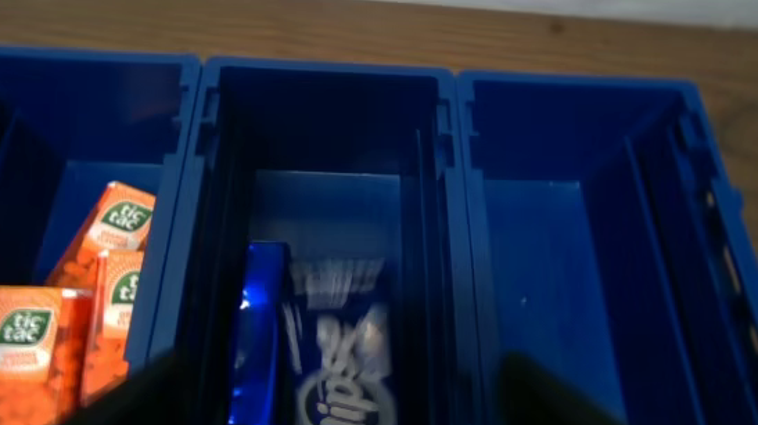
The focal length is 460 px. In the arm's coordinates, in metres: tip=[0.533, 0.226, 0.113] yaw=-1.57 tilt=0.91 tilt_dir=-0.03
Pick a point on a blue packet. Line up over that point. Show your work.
Blue packet: pixel (326, 373)
Going straight down, the gripper lands at: (342, 378)
Error right in the picture ≈ -0.006 m
Error up in the picture ≈ 0.002 m
Picture right, in the arm's axes = (cos(yaw), sin(yaw)) = (cos(-1.57), sin(-1.57)) = (0.001, -1.000)
Picture up, in the arm's axes = (-sin(yaw), cos(yaw)) = (1.000, 0.001)
Move = error right × picture right + error up × picture up = -0.006 × (0.001, -1.000) + 0.002 × (1.000, 0.001) = (0.002, 0.006) m
Target = tip + move = (0.533, 0.226) + (0.002, 0.006) = (0.535, 0.232) m
Length of the move = √(0.002² + 0.006²) = 0.006 m
Already lined up (within 0.02 m)? 0.006 < 0.02, so yes
